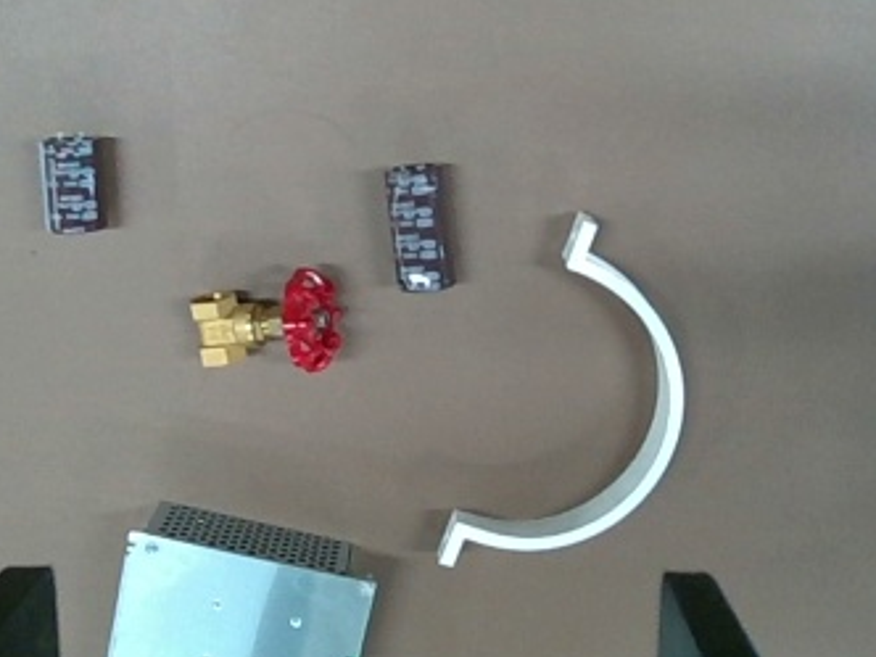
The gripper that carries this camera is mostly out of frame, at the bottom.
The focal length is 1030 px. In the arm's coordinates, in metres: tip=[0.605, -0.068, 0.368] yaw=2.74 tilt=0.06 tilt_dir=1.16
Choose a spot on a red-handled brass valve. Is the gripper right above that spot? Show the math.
Red-handled brass valve: pixel (278, 331)
Spot straight below the gripper: (402, 261)
Error right in the image ~ -0.063 m
Error up in the image ~ -0.034 m
Image right, in the arm's axes = (cos(yaw), sin(yaw)) = (cos(2.74), sin(2.74)) = (-0.920, 0.391)
Image up, in the arm's axes = (-sin(yaw), cos(yaw)) = (-0.391, -0.920)
Move = error right * image right + error up * image up = -0.063 * (-0.920, 0.391) + (-0.034) * (-0.391, -0.920) = (0.071, 0.007) m
Goal = tip + move = (0.605, -0.068) + (0.071, 0.007) = (0.676, -0.061) m
Distance to move = sqrt(0.071**2 + 0.007**2) = 0.071 m
Lined up (within 0.02 m)? 0.071 >= 0.02, so no
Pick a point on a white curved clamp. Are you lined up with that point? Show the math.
White curved clamp: pixel (668, 391)
Spot straight below the gripper: (402, 261)
Error right in the image ~ 0.134 m
Error up in the image ~ -0.071 m
Image right, in the arm's axes = (cos(yaw), sin(yaw)) = (cos(2.74), sin(2.74)) = (-0.920, 0.391)
Image up, in the arm's axes = (-sin(yaw), cos(yaw)) = (-0.391, -0.920)
Move = error right * image right + error up * image up = 0.134 * (-0.920, 0.391) + (-0.071) * (-0.391, -0.920) = (-0.096, 0.118) m
Goal = tip + move = (0.605, -0.068) + (-0.096, 0.118) = (0.509, 0.050) m
Distance to move = sqrt((-0.096)**2 + 0.118**2) = 0.152 m
Lined up (within 0.02 m)? 0.152 >= 0.02, so no
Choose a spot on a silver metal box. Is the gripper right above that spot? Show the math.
Silver metal box: pixel (238, 624)
Spot straight below the gripper: (402, 261)
Error right in the image ~ -0.088 m
Error up in the image ~ -0.189 m
Image right, in the arm's axes = (cos(yaw), sin(yaw)) = (cos(2.74), sin(2.74)) = (-0.920, 0.391)
Image up, in the arm's axes = (-sin(yaw), cos(yaw)) = (-0.391, -0.920)
Move = error right * image right + error up * image up = -0.088 * (-0.920, 0.391) + (-0.189) * (-0.391, -0.920) = (0.155, 0.139) m
Goal = tip + move = (0.605, -0.068) + (0.155, 0.139) = (0.760, 0.071) m
Distance to move = sqrt(0.155**2 + 0.139**2) = 0.208 m
Lined up (within 0.02 m)? 0.208 >= 0.02, so no
